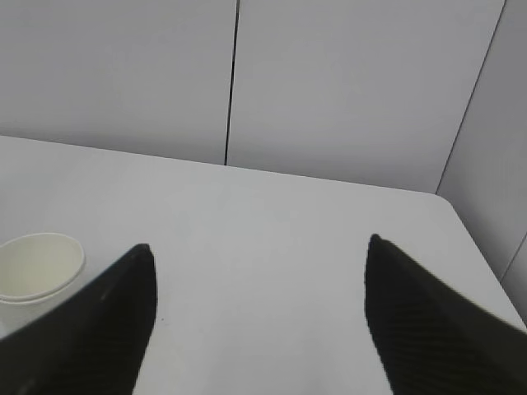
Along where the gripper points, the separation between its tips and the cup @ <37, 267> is 19.1 cm.
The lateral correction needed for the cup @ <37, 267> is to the left.
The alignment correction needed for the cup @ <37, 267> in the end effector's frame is 18.7 cm to the left and 13.5 cm down.
